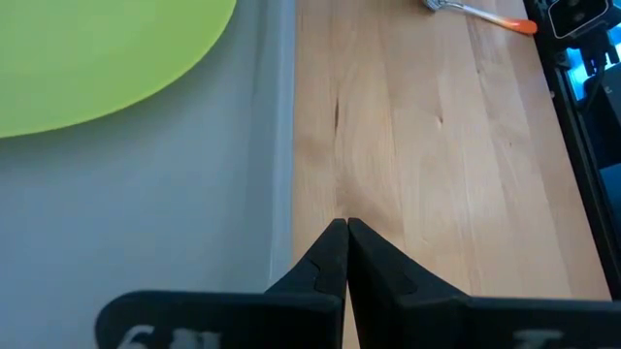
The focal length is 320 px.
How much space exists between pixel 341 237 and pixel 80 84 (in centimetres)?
15.7

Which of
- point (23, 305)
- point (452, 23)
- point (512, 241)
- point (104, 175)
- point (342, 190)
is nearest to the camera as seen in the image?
point (23, 305)

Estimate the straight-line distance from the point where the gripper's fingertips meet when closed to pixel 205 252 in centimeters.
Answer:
8.3

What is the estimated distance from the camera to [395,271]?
0.220 feet

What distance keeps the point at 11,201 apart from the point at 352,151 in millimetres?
178

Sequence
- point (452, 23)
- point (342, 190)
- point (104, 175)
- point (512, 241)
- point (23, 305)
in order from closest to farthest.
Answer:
point (23, 305) < point (104, 175) < point (342, 190) < point (512, 241) < point (452, 23)

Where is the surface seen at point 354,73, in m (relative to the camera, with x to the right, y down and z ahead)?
(0.031, -0.078, 0.232)

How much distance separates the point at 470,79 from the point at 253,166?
0.698 ft

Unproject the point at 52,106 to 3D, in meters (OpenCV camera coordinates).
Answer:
(-0.123, -0.034, 0.147)

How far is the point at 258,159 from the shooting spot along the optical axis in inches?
7.22

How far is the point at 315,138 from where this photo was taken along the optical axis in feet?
0.667

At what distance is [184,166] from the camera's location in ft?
0.553

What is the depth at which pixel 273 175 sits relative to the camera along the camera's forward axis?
0.184m

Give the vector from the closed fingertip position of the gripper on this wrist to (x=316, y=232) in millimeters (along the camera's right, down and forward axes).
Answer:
(-8, 13, 74)

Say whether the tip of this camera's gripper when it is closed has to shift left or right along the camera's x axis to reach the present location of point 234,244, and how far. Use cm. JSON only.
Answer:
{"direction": "left", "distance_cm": 5.1}

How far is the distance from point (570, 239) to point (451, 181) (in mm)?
121

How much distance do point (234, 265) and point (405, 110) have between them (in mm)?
165

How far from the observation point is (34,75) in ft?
0.509

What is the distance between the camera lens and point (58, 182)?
14.6 cm

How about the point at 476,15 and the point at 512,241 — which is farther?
the point at 476,15

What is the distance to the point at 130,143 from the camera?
162 millimetres

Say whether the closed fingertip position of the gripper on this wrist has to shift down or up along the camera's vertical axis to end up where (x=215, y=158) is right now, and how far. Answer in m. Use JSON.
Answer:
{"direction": "up", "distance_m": 0.030}

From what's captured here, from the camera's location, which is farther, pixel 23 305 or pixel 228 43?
pixel 228 43

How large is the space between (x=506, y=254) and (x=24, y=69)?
0.313 meters

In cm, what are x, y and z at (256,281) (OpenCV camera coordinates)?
(-2.9, 5.4, 16.2)

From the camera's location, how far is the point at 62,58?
16.3cm

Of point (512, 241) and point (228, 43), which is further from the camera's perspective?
point (512, 241)
